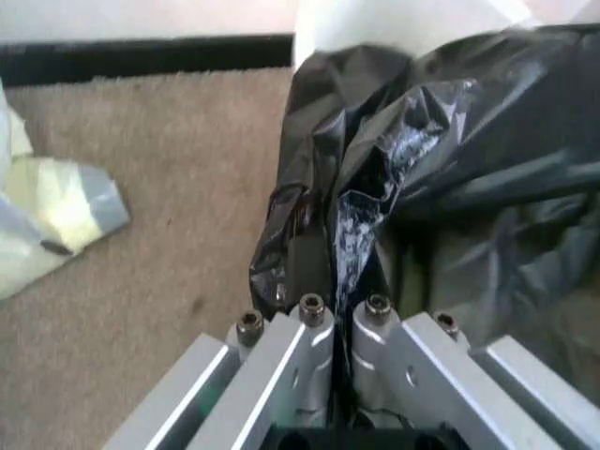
Identify whichever of the surface at [31, 329] and the surface at [49, 46] lies farther from the camera. surface at [49, 46]
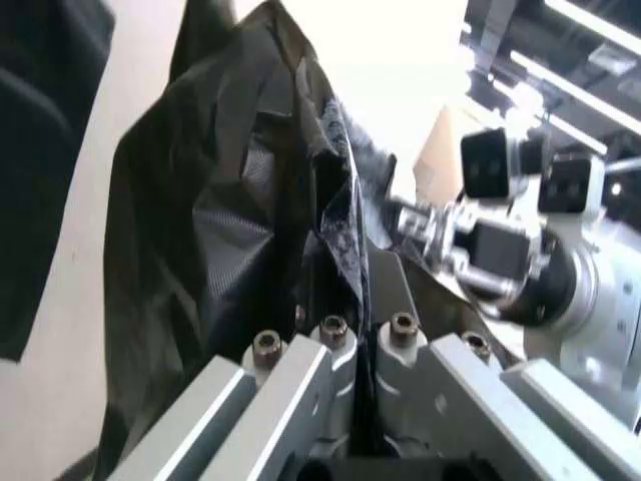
Identify whichever of the surface at [129, 60] and the surface at [32, 155] lies farther from the camera. surface at [129, 60]
